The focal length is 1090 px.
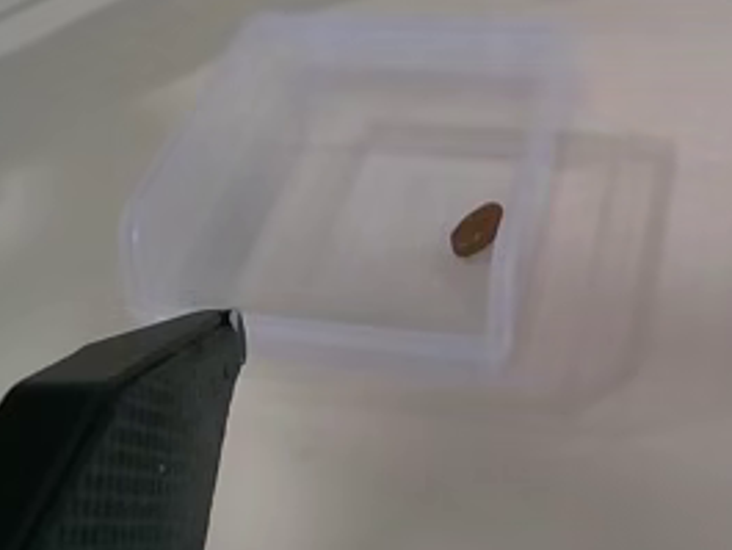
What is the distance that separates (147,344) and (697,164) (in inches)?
10.38

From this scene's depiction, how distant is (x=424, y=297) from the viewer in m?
0.307

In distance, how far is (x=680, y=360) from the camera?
278 millimetres

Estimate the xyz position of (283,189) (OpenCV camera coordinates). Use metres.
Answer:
(-0.024, -0.027, 0.347)

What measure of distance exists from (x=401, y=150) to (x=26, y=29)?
173 millimetres

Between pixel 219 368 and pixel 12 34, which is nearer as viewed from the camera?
pixel 219 368

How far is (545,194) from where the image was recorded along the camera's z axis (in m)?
0.327

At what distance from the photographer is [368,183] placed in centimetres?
34.2

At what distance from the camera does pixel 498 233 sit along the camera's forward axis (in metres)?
0.309

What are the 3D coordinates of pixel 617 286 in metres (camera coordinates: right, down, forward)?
(0.070, 0.003, 0.299)

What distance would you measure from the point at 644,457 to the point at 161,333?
189 mm

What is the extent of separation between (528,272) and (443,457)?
6.5cm

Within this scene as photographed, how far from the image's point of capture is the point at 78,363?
0.291ft

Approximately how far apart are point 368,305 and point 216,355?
8.23 inches

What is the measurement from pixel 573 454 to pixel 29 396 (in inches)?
7.92

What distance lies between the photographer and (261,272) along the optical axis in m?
0.324

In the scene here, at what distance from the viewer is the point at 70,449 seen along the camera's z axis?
0.074 metres

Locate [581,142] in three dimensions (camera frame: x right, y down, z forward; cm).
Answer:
(6.9, -4.2, 34.0)

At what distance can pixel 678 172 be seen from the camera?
1.065 feet
